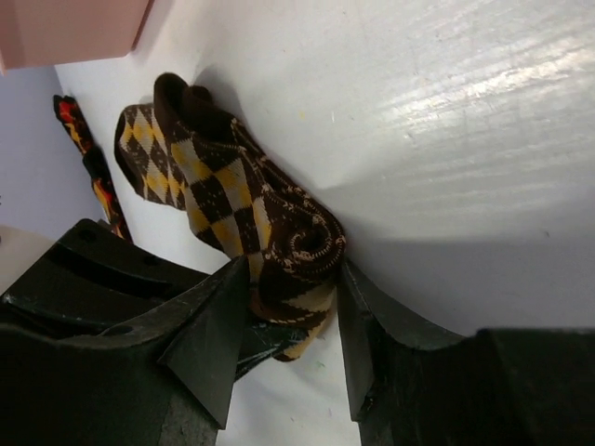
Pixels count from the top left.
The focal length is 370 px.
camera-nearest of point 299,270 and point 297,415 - Point 299,270
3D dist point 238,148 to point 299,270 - 7.2 cm
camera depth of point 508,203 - 9.1 cm
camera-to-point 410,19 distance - 9.7 cm
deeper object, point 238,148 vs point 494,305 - Point 238,148
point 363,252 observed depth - 13.9 cm
